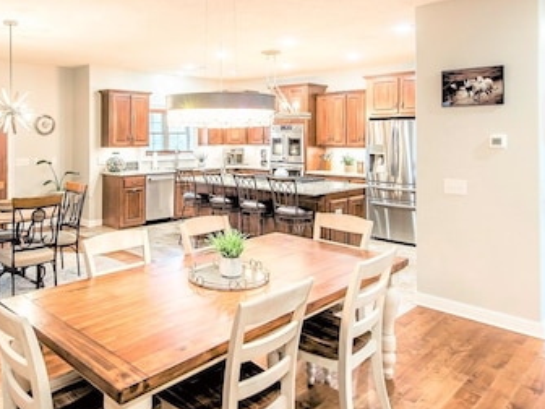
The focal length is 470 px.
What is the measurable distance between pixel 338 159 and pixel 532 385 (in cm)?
555

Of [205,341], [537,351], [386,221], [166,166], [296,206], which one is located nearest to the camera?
[205,341]

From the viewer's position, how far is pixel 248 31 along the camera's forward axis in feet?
16.2

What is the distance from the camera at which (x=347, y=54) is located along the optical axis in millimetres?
6578

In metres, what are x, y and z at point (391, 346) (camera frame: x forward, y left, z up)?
(3.10, -0.70, -0.85)

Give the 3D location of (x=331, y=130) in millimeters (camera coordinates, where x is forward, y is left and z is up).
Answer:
(8167, -966, 1277)

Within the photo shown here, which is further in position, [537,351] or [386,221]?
[386,221]

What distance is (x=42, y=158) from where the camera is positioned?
7.14 metres

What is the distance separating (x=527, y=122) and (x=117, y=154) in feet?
19.8

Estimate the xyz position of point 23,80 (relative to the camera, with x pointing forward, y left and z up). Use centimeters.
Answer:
(671, 384, 191)

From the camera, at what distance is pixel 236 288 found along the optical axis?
2.41 m

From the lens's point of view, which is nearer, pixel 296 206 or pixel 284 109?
pixel 296 206

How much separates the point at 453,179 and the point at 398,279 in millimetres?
1406

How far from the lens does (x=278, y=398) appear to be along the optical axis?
6.82ft

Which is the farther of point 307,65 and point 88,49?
point 307,65

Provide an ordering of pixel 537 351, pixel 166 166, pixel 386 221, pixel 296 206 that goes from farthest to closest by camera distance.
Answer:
pixel 166 166
pixel 386 221
pixel 296 206
pixel 537 351

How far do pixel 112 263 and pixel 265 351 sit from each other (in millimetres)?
4039

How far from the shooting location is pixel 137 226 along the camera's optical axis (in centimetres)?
747

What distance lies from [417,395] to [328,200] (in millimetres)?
2992

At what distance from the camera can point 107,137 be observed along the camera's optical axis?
7.28 metres

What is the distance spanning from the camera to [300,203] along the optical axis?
5783mm

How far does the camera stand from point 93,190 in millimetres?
7449

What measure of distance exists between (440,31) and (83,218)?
589cm
